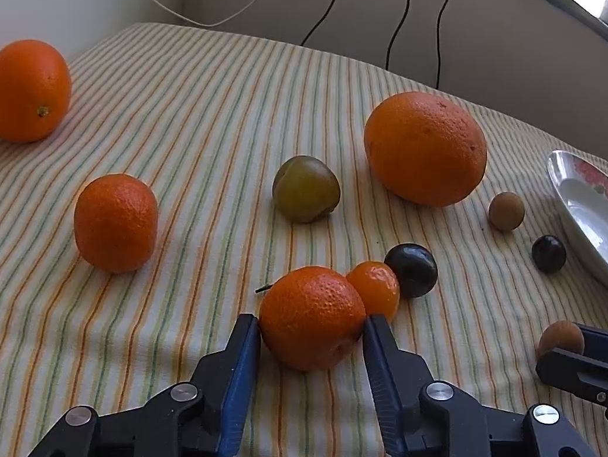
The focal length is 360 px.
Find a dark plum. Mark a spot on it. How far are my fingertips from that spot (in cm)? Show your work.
Where the fingertips would meet: at (310, 323), depth ≈ 13.1 cm
Dark plum: at (412, 268), depth ≈ 14.7 cm
Ahead = object depth − fingertip depth = 14.7 − 13.1 = 1.6 cm
Right of the fingertips ≈ 4.3 cm
Down from the fingertips ≈ -1.8 cm
Distance = √(ahead² + right² + down²) = √(1.6² + 4.3² + (-1.8)²) = 4.9 cm
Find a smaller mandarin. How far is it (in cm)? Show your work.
Location: (377, 287)
Edge pixels: (362, 262), (394, 317)
Size in pixels = √((394 − 362)² + (317 − 262)²) = 64 px
Actual size ≈ 2.5 cm
Distance = focal length × actual size ÷ size in pixels = 360 × 2.5 ÷ 64 = 14.1 cm
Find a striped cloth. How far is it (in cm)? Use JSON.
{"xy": [26, 309], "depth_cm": 10.3}
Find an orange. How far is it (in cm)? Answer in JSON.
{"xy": [26, 91], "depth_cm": 14.2}
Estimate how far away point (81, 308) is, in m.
0.112
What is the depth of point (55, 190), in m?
0.147
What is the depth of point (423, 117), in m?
0.171
